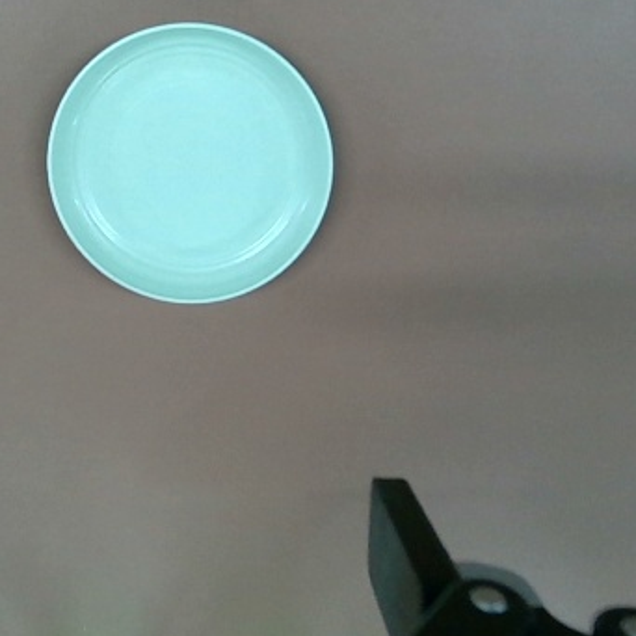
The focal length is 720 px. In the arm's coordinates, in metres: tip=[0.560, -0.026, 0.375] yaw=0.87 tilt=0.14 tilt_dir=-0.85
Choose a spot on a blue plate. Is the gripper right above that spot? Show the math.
Blue plate: pixel (190, 149)
Where the gripper would land: (203, 183)
Error right in the picture ≈ -0.008 m
Error up in the picture ≈ 0.026 m
Picture right, in the arm's axes = (cos(yaw), sin(yaw)) = (cos(0.87), sin(0.87)) = (0.645, 0.764)
Picture up, in the arm's axes = (-sin(yaw), cos(yaw)) = (-0.764, 0.645)
Move = error right × picture right + error up × picture up = -0.008 × (0.645, 0.764) + 0.026 × (-0.764, 0.645) = (-0.025, 0.011) m
Target = tip + move = (0.560, -0.026) + (-0.025, 0.011) = (0.535, -0.015) m
Length of the move = √((-0.025)² + 0.011²) = 0.027 m
Lined up (within 0.02 m)? 0.027 ≥ 0.02, so no
